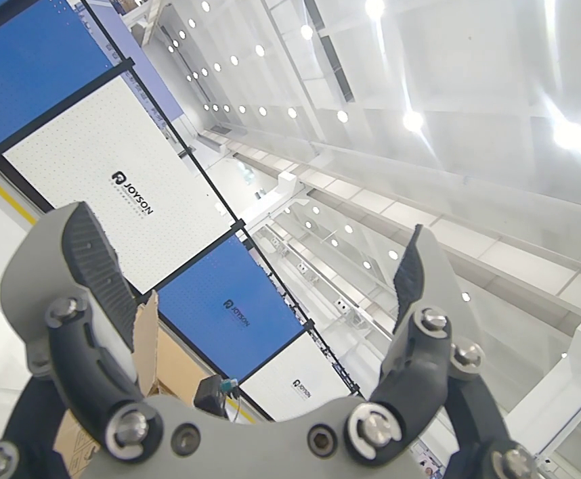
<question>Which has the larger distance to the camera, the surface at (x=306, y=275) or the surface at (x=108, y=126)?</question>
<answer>surface at (x=306, y=275)</answer>
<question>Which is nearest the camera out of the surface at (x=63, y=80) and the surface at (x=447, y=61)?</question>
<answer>surface at (x=63, y=80)</answer>
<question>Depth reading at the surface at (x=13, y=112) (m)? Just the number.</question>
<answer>1.75</answer>
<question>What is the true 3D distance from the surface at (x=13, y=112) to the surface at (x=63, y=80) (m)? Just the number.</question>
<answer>0.37</answer>
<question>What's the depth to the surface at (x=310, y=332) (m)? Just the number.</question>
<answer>3.68</answer>
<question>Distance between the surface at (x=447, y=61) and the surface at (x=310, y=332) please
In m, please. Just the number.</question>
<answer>8.27</answer>
